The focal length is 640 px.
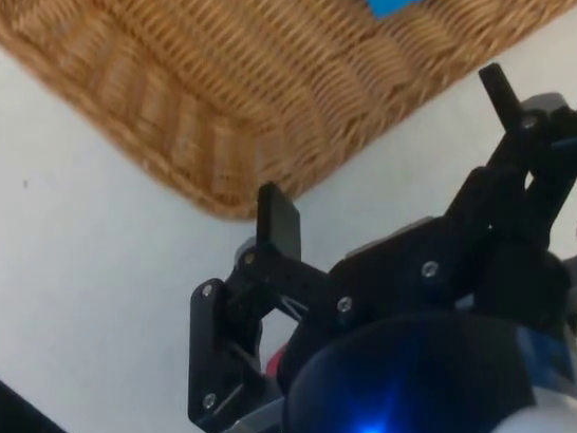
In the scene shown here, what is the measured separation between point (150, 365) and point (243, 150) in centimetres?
23.1

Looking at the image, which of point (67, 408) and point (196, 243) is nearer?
point (196, 243)

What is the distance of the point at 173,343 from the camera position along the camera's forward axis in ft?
1.651

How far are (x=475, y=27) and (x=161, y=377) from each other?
1.202 feet

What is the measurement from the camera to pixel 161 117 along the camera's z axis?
1.152 feet

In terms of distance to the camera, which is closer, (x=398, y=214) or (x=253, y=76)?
(x=253, y=76)

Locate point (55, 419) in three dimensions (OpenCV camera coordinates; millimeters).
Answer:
(-206, 180, 566)

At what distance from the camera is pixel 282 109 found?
36.9cm

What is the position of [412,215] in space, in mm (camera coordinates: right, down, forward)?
(82, 0, 426)

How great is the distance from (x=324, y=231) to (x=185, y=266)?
105mm

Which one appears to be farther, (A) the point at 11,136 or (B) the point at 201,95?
(A) the point at 11,136

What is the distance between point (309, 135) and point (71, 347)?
0.943 feet

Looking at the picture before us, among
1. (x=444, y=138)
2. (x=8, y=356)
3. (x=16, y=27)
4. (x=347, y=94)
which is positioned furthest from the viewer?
(x=8, y=356)

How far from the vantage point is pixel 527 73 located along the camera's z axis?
1.212 ft

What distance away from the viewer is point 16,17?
30.6 centimetres

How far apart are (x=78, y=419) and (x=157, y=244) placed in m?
0.216

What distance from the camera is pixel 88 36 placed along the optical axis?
0.334m

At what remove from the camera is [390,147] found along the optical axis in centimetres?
39.9

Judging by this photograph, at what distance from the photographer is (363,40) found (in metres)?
0.346

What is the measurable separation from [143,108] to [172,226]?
11.6 cm

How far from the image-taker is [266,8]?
0.341 m

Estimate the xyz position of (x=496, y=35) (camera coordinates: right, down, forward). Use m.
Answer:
(0.094, -0.082, 0.298)

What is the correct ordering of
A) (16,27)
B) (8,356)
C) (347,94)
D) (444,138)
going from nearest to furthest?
(16,27) → (347,94) → (444,138) → (8,356)
